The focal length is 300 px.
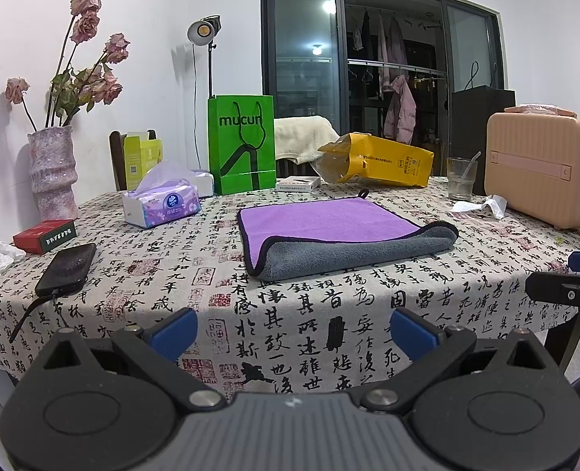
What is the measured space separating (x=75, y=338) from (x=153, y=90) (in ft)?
5.699

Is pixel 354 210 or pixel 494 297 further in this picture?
pixel 354 210

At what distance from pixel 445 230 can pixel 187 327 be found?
385mm

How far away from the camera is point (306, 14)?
203.7cm

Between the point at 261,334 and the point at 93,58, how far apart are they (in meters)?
1.127

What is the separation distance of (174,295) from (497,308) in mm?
393

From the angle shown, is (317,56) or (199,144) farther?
(317,56)

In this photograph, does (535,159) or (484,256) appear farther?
(535,159)

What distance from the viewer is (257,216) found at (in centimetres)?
57.3

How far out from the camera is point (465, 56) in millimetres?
2193

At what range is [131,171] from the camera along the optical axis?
27.65 inches

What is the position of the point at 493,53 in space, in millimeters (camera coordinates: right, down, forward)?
(2044, -1840, 2125)

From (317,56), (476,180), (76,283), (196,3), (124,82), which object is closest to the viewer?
(76,283)

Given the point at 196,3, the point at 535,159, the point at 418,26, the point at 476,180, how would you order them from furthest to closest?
the point at 418,26
the point at 196,3
the point at 476,180
the point at 535,159

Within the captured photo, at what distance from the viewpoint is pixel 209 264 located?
38.2cm

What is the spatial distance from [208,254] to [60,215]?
1.604 ft

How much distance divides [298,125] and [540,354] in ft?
5.767

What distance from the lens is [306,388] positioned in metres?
0.316

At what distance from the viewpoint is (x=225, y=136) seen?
77.0 cm

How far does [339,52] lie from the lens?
2143 mm

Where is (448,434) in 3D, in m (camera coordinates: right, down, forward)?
(0.030, 0.038, 0.042)

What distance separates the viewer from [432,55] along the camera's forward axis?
3.263m

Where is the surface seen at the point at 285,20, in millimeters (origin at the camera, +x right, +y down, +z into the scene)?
(-45, -1778, 2049)
